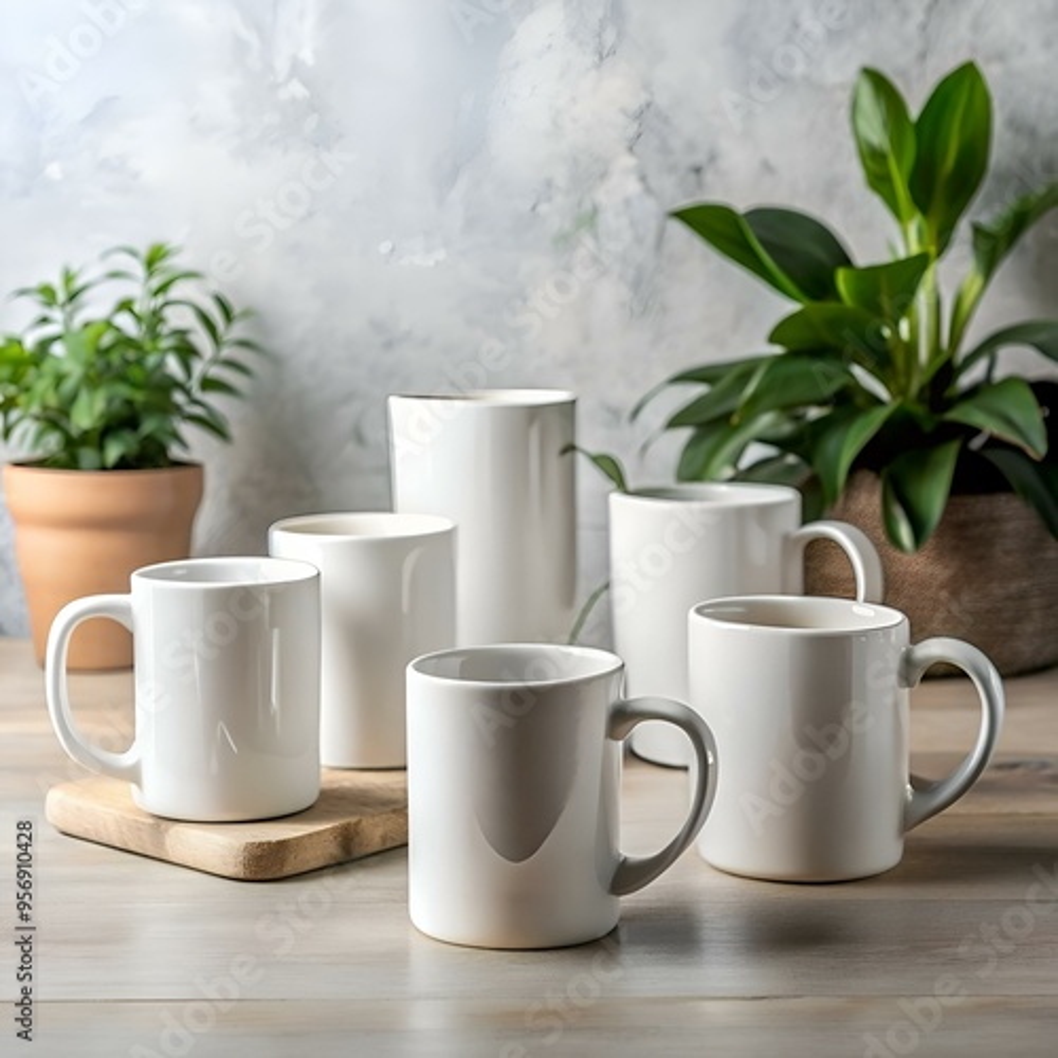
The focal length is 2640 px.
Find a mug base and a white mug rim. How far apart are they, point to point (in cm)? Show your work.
Mug base: at (511, 940), depth ≈ 93.7 cm
White mug rim: at (803, 606), depth ≈ 106.3 cm
Difference across the image ≈ 16.4 cm
Depth difference = 106.3 − 93.7 = 12.6 cm
Straight-line distance = √(difference across the image² + depth difference²) = √(16.4² + 12.6²) = 20.7 cm
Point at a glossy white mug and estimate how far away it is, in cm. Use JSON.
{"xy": [819, 733], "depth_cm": 99.5}
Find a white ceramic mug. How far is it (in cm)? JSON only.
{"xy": [527, 794], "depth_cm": 92.8}
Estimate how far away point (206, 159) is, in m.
1.526
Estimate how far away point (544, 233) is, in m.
1.533
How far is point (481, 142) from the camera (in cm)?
152.3
